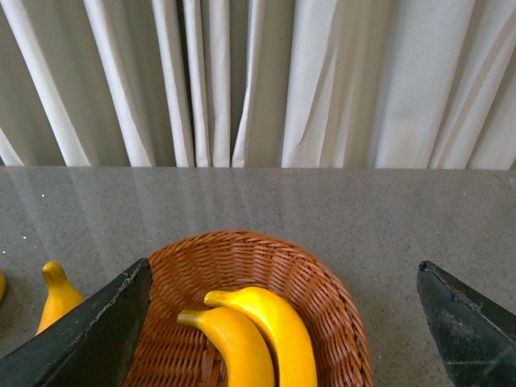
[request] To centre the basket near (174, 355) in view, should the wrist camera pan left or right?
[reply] Left.
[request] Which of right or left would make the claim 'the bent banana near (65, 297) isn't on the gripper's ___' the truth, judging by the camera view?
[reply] Right.
